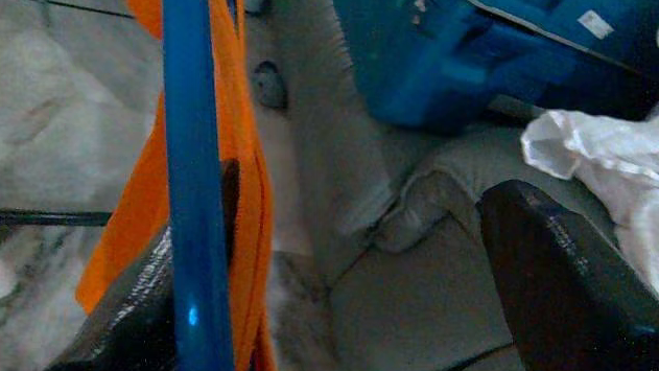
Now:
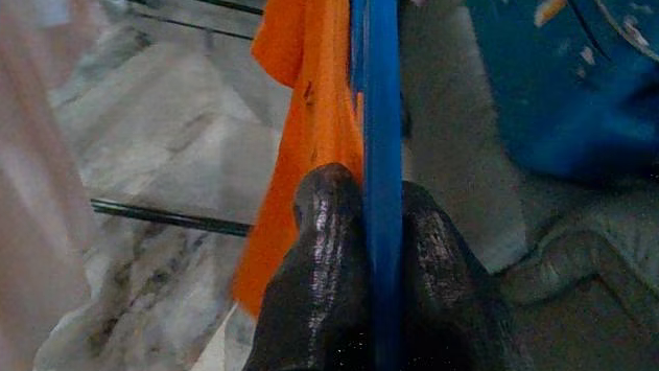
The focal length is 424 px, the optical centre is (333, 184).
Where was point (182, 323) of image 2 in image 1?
[46, 333]
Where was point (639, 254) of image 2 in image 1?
[477, 186]
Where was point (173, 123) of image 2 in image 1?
[13, 112]
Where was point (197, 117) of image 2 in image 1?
[44, 103]
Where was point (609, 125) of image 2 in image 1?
[445, 70]
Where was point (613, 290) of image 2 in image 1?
[462, 223]
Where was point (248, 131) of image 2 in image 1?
[109, 114]
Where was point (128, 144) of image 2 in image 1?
out of view
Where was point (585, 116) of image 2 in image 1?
[424, 63]
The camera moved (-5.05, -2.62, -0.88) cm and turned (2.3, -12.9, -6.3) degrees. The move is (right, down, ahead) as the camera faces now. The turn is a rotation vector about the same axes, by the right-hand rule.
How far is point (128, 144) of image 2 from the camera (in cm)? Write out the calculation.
Match in image 1: out of view, so can't triangulate
Depth by eye: about 94.9 cm
